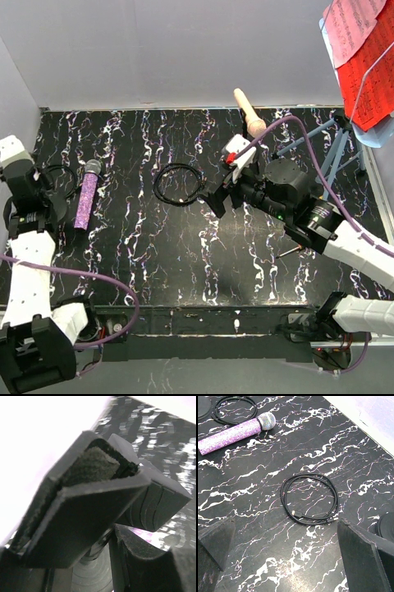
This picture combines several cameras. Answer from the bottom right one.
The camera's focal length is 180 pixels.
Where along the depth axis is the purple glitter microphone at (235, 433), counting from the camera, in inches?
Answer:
20.1 in
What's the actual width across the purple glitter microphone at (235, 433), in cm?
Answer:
3.9 cm
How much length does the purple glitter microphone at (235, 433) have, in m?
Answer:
0.235 m
